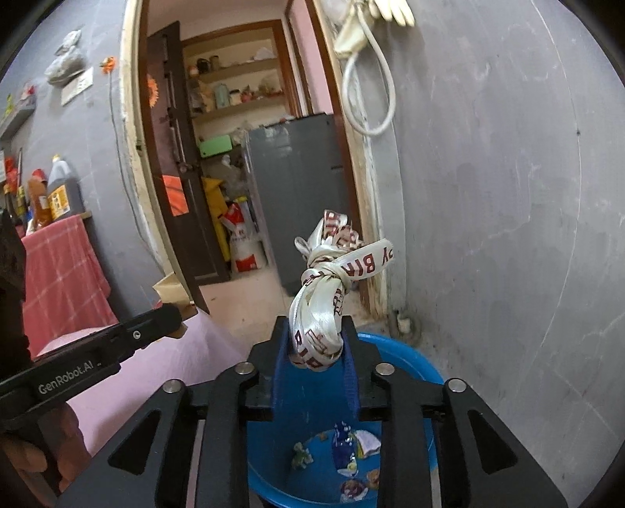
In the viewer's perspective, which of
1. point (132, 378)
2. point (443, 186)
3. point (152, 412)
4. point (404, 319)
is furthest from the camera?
point (404, 319)

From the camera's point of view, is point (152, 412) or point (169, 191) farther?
point (169, 191)

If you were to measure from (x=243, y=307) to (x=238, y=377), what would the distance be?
4.117 feet

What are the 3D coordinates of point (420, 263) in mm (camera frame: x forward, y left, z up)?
(767, -379, -11)

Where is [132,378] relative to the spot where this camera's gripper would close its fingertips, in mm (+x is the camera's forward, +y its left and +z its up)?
(57, 197, -92)

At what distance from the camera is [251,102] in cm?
160.5

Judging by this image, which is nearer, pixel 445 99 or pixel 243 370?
pixel 243 370

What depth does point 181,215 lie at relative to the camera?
1376 millimetres

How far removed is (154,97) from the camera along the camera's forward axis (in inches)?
40.32

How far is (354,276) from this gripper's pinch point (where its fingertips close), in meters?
0.037

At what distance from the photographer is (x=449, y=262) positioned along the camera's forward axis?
608 millimetres

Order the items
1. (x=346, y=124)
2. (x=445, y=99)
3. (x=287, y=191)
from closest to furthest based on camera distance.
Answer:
(x=445, y=99) → (x=346, y=124) → (x=287, y=191)

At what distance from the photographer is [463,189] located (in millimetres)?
479

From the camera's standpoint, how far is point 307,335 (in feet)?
0.344

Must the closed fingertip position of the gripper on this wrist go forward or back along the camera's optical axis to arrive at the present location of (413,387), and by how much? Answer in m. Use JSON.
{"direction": "back", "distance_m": 0.063}

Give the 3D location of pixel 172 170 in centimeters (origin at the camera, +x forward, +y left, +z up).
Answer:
(126.6, 87.0, 57.2)

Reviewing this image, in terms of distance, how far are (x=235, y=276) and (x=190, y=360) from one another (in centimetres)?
144.5

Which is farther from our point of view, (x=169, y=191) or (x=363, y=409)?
(x=169, y=191)

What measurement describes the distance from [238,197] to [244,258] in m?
0.441

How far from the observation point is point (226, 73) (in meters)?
1.470

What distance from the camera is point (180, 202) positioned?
1.345m

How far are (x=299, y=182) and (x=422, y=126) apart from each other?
63.6 centimetres

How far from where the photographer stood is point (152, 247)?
0.663 metres

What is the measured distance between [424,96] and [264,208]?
80.0 cm

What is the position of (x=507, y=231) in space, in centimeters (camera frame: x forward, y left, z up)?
(37.5, -41.2, 6.1)

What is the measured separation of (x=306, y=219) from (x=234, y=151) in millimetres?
820

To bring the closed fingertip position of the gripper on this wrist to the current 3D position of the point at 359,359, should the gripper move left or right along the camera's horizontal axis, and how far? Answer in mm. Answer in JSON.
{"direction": "right", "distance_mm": 18}
